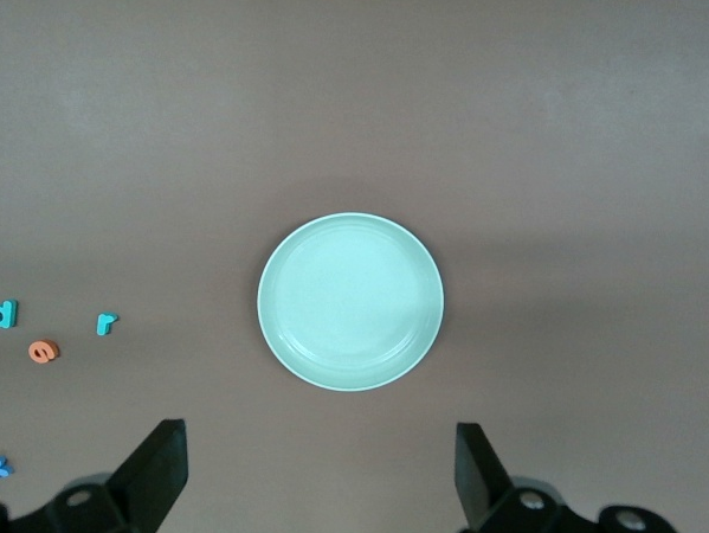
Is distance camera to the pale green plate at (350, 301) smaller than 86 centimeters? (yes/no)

yes

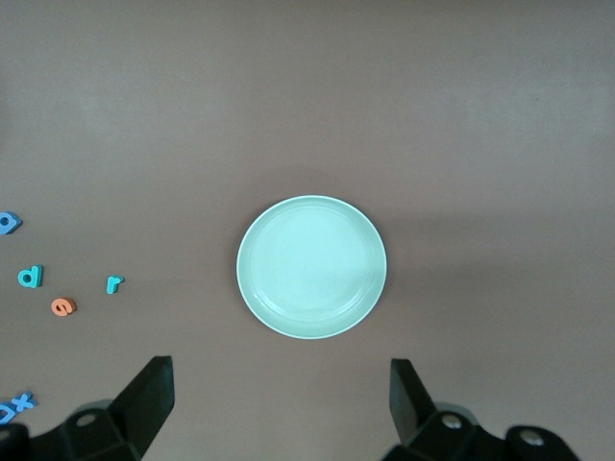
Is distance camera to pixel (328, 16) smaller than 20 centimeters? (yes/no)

no

